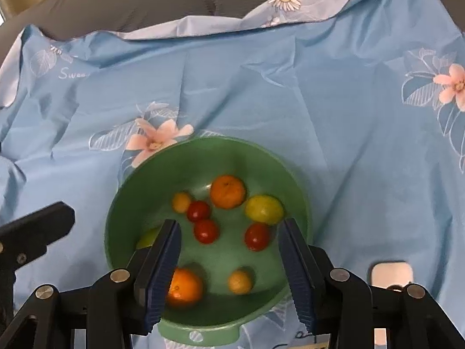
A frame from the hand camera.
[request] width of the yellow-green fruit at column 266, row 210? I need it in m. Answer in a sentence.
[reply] The width across the yellow-green fruit at column 266, row 210 works out to 0.031 m.
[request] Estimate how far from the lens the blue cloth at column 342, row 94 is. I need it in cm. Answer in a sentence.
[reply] From where the picture was taken, the blue cloth at column 342, row 94 is about 43.6 cm away.
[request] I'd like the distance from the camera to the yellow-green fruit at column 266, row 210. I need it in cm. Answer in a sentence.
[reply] The range from the camera to the yellow-green fruit at column 266, row 210 is 28.8 cm.
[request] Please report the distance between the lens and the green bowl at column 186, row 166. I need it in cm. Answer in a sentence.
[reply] Looking through the camera, the green bowl at column 186, row 166 is about 32.0 cm away.
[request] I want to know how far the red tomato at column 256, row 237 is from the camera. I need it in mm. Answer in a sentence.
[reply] The red tomato at column 256, row 237 has a depth from the camera of 275 mm.
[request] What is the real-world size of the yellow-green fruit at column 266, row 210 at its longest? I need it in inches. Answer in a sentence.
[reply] Measured along its longest side, the yellow-green fruit at column 266, row 210 is about 1.8 in.
